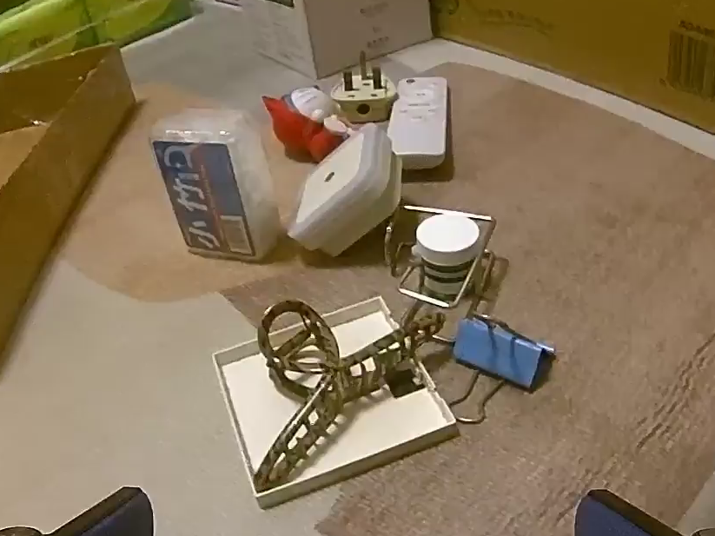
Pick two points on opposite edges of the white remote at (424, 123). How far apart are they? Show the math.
Actual size ~ 3.9 cm
Opposite edges: (389, 122), (446, 124)
Size in the image = sqrt((446 - 389)**2 + (124 - 122)**2) = 57 px
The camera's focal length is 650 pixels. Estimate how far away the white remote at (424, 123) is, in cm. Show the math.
Depth = focal length * actual size / size in the image = 650 * 3.9 / 57 = 44.5 cm
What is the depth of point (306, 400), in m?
0.290
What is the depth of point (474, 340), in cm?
28.8
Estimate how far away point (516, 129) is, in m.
0.434
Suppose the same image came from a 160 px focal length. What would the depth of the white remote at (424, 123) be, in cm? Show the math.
Depth = focal length * actual size / size in the image = 160 * 3.9 / 57 = 10.9 cm
